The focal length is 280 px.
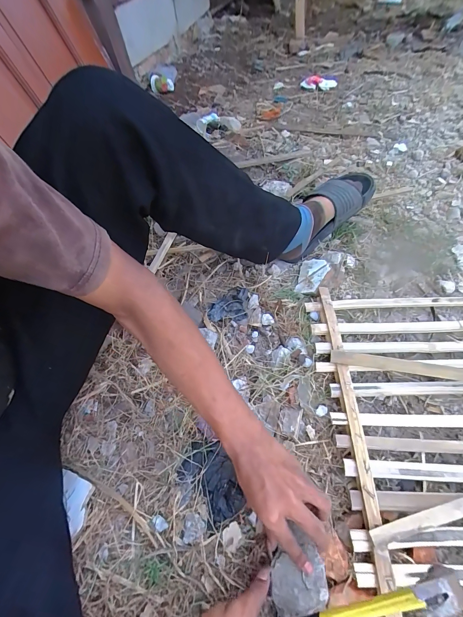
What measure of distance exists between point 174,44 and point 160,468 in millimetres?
1978

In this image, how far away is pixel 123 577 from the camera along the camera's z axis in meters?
0.334

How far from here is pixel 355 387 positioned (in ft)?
1.459

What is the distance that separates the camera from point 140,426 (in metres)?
0.456

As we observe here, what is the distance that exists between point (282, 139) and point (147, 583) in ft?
3.749

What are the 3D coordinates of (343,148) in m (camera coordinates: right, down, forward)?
(0.357, -0.508, 0.899)

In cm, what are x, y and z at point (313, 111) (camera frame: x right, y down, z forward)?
(31.6, -76.1, 109.4)

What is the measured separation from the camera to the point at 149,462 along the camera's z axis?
0.418 meters

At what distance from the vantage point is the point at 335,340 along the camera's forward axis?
0.489 meters

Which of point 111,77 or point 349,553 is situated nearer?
point 111,77

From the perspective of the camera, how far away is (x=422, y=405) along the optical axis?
462 millimetres

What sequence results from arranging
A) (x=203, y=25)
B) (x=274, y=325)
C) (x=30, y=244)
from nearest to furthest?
(x=30, y=244) → (x=274, y=325) → (x=203, y=25)

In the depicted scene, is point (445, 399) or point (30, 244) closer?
point (30, 244)

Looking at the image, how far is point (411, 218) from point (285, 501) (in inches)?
27.79

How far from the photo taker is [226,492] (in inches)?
15.13

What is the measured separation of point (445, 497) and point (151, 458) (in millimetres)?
397

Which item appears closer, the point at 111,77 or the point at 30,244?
the point at 30,244

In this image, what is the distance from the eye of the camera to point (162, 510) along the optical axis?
380mm

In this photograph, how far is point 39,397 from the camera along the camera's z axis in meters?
0.342

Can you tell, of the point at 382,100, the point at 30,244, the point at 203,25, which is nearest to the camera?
the point at 30,244

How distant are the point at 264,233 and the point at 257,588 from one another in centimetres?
47.9

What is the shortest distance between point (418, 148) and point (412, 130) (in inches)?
4.34

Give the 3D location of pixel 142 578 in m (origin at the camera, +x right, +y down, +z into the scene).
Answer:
(-0.105, 0.320, 0.335)
